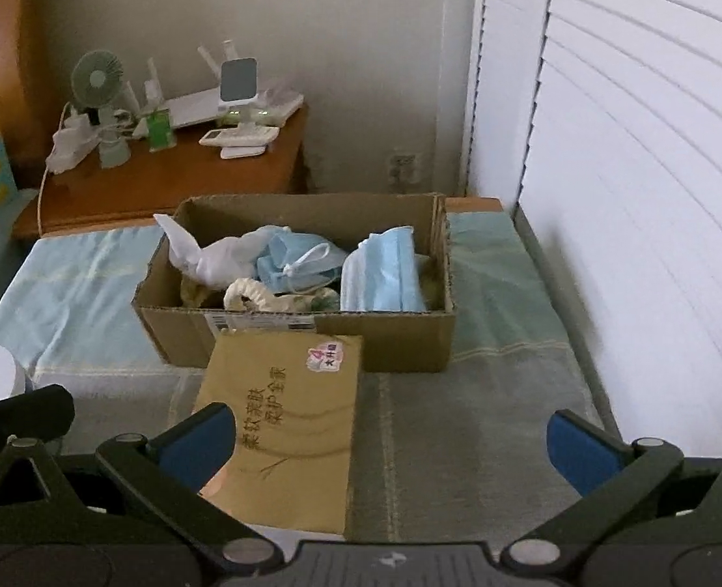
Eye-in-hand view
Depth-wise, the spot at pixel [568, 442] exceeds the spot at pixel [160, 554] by 5.9 cm.
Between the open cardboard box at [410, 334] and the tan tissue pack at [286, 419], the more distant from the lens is the open cardboard box.
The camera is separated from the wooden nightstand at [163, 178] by 73.0 cm.
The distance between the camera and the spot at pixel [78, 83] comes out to 69.0 cm.
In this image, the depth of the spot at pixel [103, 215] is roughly 66.2 cm.
